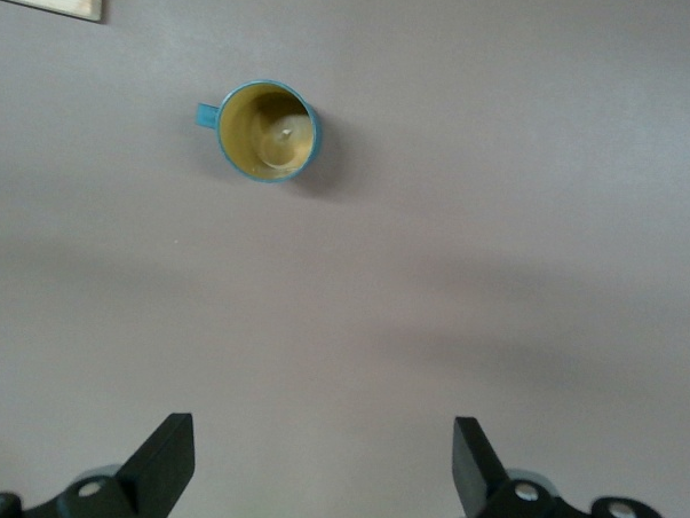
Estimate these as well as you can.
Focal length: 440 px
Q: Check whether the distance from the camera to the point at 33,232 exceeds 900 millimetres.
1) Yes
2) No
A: 2) No
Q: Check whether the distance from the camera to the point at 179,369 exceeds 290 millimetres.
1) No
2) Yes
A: 2) Yes
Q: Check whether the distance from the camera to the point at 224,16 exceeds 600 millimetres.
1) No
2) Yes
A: 1) No
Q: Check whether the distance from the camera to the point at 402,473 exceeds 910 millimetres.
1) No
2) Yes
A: 1) No
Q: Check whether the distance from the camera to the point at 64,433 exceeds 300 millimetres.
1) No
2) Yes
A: 2) Yes
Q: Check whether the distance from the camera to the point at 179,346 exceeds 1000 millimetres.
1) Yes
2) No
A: 2) No
